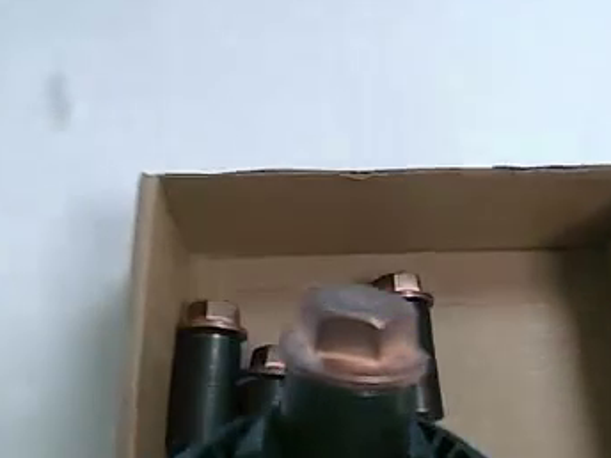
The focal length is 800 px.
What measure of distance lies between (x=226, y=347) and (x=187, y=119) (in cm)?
9.0

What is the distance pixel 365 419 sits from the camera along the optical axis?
0.117 metres

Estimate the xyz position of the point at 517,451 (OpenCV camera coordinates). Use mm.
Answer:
(61, 64, 221)

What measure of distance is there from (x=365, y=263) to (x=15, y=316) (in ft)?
0.347

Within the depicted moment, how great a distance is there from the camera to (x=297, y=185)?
21.4 centimetres

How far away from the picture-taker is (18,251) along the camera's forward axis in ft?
0.836

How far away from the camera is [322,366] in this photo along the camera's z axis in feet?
0.386

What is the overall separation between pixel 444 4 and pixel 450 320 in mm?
128

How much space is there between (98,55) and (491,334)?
0.542 ft

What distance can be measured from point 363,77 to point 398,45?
20 mm

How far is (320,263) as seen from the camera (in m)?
0.249

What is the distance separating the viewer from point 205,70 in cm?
28.8

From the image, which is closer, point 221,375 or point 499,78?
point 221,375

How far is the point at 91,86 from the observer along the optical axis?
28.5cm

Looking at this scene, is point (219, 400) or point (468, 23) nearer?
point (219, 400)

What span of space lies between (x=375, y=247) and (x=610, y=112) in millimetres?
104

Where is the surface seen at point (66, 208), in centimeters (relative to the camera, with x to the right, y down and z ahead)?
(-7.5, -0.6, 26.2)

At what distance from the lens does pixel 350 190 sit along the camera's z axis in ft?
0.713

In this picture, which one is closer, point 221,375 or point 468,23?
point 221,375

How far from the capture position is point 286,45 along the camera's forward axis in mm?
294

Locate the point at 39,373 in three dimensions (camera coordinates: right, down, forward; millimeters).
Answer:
(-77, 42, 236)
